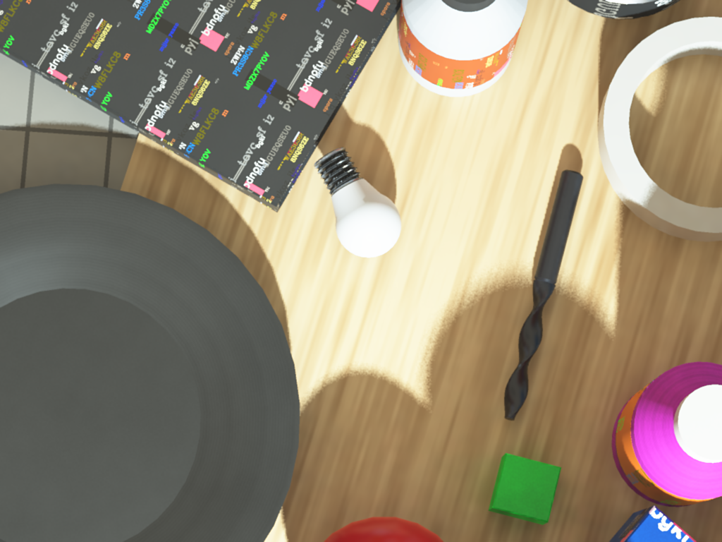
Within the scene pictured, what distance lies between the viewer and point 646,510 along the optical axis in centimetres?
94.8

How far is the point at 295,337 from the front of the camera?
1014 mm

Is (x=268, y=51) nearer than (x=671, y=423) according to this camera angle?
No

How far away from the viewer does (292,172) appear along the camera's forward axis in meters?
1.009

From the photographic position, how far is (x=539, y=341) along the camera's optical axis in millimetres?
1007

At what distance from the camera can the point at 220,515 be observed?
989mm

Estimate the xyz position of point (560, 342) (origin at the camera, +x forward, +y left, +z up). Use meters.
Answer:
(1.014, -0.090, -0.032)

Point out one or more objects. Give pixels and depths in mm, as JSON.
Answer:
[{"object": "bulb", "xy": [358, 207], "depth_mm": 995}]

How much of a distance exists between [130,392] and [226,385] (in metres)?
0.043

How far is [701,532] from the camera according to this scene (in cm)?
100.2

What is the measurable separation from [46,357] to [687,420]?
0.965 ft

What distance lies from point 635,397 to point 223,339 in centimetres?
18.4

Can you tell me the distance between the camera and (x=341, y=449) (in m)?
1.007

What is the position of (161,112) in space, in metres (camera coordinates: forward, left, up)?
(1.013, 0.090, 0.071)

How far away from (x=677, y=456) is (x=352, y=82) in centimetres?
24.0

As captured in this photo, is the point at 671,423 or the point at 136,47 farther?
the point at 136,47

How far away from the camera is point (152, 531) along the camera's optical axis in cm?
99.5
